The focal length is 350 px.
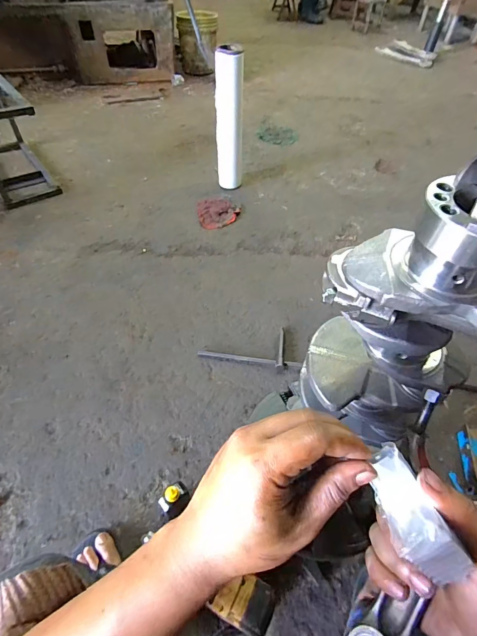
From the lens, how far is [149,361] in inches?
39.71

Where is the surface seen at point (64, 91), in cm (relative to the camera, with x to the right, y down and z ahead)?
(-110.6, -143.9, 224.0)

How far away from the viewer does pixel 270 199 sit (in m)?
1.540

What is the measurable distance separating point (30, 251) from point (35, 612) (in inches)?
49.75

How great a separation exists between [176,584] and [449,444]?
88.6 cm

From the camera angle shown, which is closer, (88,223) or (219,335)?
(219,335)

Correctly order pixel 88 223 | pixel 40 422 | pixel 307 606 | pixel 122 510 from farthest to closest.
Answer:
pixel 88 223 > pixel 40 422 > pixel 122 510 > pixel 307 606

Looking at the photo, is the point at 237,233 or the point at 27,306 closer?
the point at 27,306

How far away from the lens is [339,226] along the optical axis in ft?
4.696

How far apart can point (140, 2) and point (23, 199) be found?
63.28 inches

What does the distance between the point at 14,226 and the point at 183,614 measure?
1500 millimetres

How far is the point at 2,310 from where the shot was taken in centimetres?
108.6

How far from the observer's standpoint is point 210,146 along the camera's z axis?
1.735 meters

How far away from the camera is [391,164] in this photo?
1.854m

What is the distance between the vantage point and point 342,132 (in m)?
2.030

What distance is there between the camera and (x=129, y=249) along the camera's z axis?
128.5 cm

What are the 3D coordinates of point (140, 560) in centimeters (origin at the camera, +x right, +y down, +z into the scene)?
(-6.4, 15.9, 23.1)

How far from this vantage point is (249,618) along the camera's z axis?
0.480 m

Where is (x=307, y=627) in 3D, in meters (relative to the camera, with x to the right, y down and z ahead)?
(0.130, 0.579, 0.660)

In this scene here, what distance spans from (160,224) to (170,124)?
87.7 cm

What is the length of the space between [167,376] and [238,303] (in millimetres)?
338

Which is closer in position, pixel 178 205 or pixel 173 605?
pixel 173 605

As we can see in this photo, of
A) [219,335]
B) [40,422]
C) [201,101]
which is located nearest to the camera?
[40,422]
